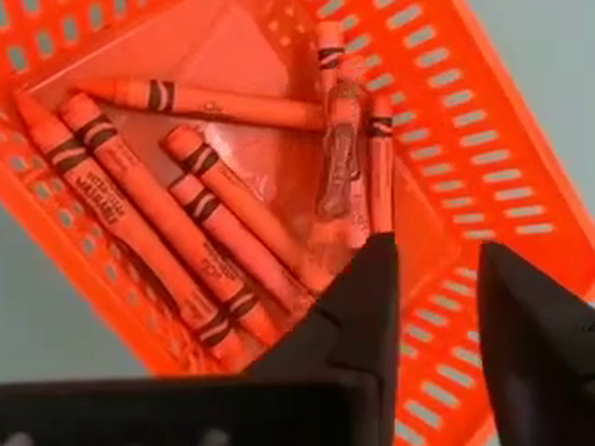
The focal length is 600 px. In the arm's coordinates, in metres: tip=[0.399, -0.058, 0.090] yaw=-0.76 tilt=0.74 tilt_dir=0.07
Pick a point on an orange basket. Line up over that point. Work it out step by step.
Orange basket: at (517, 182)
Spot straight below the gripper: (291, 263)
Error right in the image ≈ 0.059 m
Error up in the image ≈ 0.025 m
Image right, in the arm's axes = (cos(yaw), sin(yaw)) = (cos(-0.76), sin(-0.76)) = (0.725, -0.689)
Image up, in the arm's axes = (-sin(yaw), cos(yaw)) = (0.689, 0.725)
Move = error right × image right + error up × image up = 0.059 × (0.725, -0.689) + 0.025 × (0.689, 0.725) = (0.060, -0.023) m
New position = tip + move = (0.399, -0.058) + (0.060, -0.023) = (0.459, -0.081) m
Distance to move = √(0.060² + (-0.023)²) = 0.064 m
Lined up before the move (within 0.02 m)? 0.064 ≥ 0.02, so no
